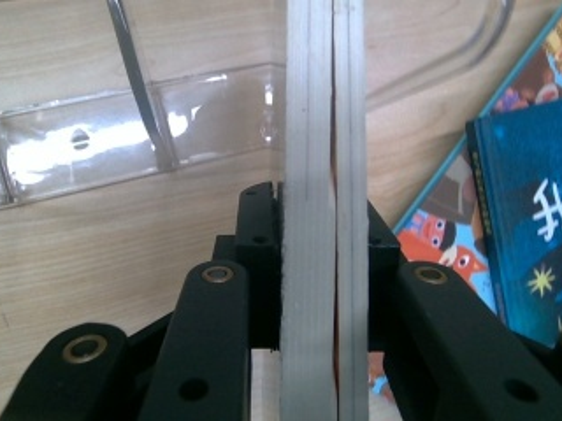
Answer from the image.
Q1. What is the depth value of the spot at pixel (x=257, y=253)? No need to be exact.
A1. about 8 centimetres

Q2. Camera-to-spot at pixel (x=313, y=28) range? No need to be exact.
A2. about 7 centimetres

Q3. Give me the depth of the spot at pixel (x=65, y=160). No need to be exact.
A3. about 19 centimetres

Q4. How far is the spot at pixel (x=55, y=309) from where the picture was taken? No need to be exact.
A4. about 20 centimetres

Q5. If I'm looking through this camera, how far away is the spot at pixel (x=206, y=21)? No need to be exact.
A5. about 21 centimetres

